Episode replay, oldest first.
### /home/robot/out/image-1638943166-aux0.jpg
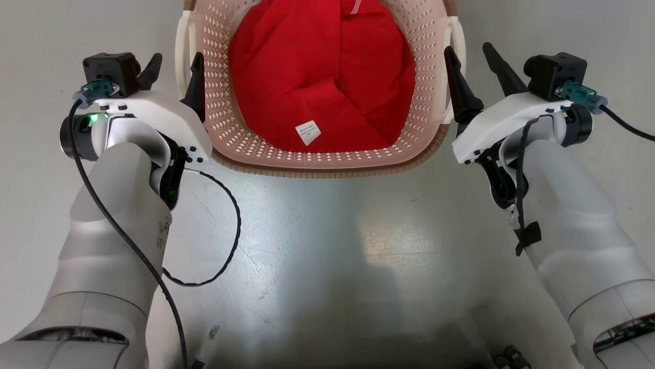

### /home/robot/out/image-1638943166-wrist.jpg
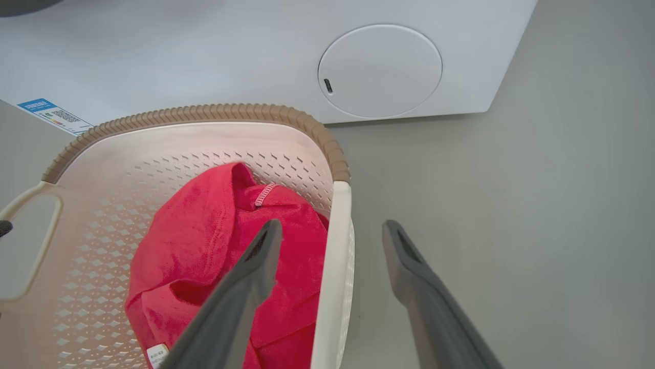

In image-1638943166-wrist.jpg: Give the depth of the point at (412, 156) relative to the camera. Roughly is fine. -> 10 inches.
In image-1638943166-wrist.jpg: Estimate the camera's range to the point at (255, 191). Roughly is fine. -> That's 8 inches.
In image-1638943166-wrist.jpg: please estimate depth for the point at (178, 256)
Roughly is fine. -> The point at (178, 256) sits about 8 inches away.
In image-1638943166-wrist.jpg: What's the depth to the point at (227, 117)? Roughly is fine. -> Roughly 7 inches from the viewpoint.
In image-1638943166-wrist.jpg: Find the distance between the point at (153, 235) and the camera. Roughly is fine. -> It's about 8 inches away.
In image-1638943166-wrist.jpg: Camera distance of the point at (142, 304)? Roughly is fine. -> It's 7 inches away.
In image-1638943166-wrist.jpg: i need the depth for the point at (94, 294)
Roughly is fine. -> I'd say 9 inches.
